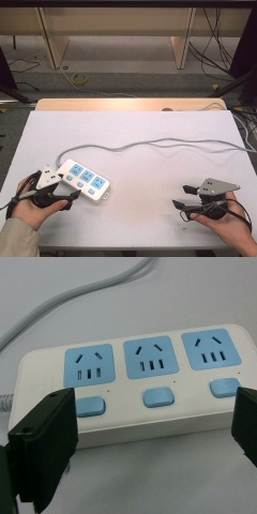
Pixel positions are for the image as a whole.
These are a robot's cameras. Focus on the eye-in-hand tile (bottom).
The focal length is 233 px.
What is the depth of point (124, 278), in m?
0.261
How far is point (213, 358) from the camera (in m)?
0.159
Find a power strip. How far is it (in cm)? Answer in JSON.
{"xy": [146, 382], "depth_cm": 14.9}
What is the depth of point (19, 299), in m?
0.254
